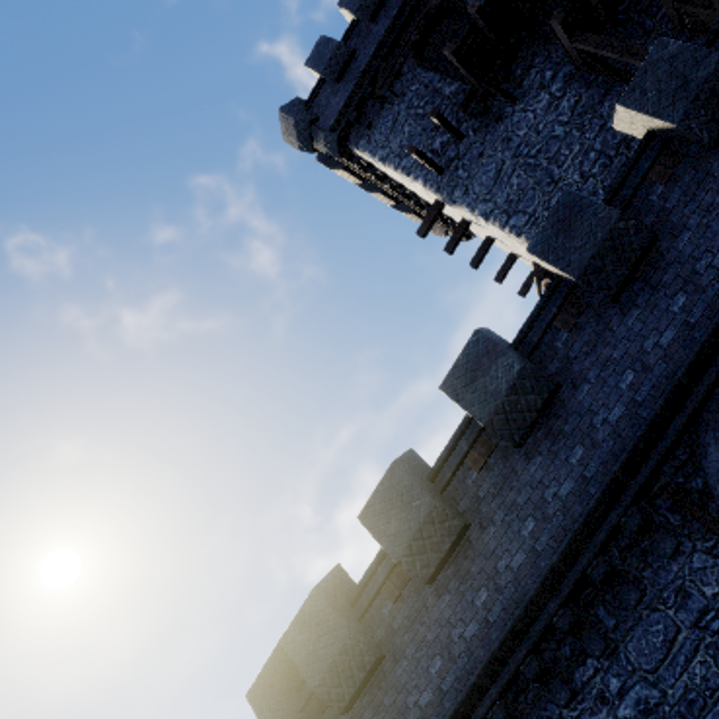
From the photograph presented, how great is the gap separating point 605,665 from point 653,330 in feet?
17.7

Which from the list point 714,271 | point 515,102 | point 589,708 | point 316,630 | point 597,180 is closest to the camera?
point 714,271

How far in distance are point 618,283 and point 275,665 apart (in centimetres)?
1030

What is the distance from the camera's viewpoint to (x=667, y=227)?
9.89 meters

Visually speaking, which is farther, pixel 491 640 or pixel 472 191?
pixel 472 191

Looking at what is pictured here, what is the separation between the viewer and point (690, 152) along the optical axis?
32.2ft

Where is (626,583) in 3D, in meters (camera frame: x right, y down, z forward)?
(4.29, 3.51, 9.90)

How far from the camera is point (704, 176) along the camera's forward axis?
962cm

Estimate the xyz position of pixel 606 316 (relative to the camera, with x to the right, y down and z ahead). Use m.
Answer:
(4.29, -0.77, 10.33)

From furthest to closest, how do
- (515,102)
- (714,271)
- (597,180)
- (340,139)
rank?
(340,139) > (515,102) > (597,180) > (714,271)

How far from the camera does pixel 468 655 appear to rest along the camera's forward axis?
11034mm

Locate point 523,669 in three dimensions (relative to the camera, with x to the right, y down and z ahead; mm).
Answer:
(2750, 5018, 10502)

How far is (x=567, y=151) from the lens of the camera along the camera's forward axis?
16703mm

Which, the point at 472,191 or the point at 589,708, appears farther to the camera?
the point at 472,191

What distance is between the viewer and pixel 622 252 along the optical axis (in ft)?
32.6

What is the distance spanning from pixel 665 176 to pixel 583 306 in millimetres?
2605

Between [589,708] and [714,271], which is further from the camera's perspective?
[589,708]

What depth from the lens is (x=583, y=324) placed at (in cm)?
1057

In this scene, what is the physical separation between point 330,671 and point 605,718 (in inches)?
193

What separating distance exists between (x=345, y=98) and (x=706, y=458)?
1776cm

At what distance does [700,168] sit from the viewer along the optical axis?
967 cm

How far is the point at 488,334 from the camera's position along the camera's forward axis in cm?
1133

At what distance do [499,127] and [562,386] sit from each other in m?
10.8
